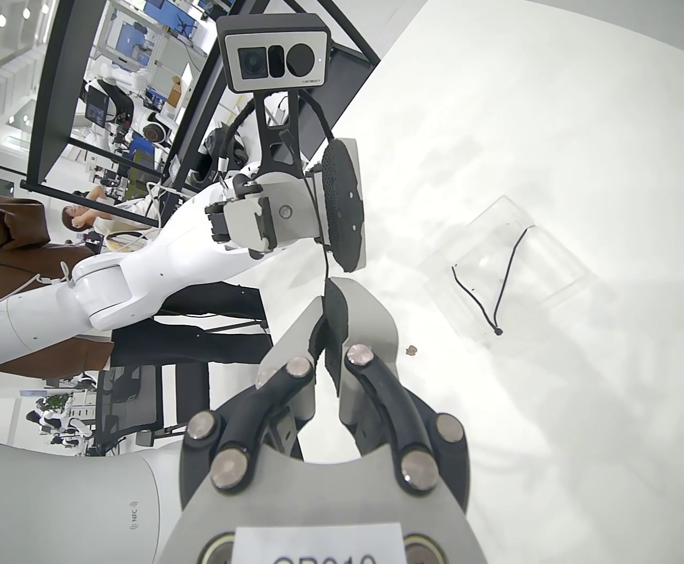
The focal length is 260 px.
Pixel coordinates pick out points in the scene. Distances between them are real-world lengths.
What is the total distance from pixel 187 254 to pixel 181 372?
3.594 feet

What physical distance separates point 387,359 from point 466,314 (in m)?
0.205

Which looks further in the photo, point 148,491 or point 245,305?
point 245,305

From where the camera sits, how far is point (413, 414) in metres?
0.066

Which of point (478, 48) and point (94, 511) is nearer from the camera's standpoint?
point (478, 48)

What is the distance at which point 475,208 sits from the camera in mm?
266

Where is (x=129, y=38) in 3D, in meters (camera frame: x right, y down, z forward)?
(-2.264, -2.655, 2.526)

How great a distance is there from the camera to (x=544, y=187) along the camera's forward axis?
8.86 inches

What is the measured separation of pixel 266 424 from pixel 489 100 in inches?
14.35

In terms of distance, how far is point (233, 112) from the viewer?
7.873ft

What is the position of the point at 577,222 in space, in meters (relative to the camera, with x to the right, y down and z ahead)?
(0.202, -0.047, 0.204)

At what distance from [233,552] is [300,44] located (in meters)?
0.222

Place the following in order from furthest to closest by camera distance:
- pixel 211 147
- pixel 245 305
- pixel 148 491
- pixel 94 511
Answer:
pixel 211 147 > pixel 245 305 > pixel 148 491 > pixel 94 511

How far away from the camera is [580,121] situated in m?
0.210

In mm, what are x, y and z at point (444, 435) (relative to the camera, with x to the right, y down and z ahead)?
(28, 40, 65)

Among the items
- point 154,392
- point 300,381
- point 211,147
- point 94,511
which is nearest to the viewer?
point 300,381

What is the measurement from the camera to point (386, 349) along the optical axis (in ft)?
0.283

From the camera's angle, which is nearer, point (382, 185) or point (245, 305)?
point (382, 185)

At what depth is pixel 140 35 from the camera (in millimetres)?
2528

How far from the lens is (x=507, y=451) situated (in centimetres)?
21.0

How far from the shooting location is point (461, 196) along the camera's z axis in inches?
10.96

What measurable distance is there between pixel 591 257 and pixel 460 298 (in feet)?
0.363

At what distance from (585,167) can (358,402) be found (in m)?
0.277
